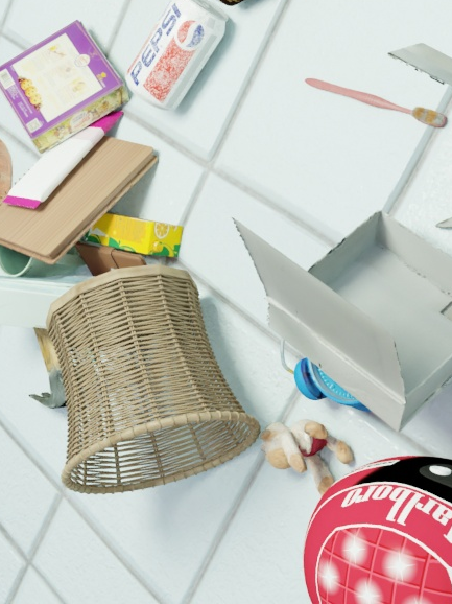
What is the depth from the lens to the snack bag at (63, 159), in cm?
128.3
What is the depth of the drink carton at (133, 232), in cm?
123.4
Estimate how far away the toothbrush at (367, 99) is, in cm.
104.0
